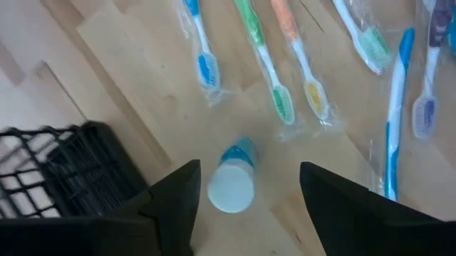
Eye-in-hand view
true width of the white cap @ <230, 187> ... 21 millimetres
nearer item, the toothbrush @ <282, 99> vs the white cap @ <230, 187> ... the white cap
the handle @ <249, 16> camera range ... 189 millimetres
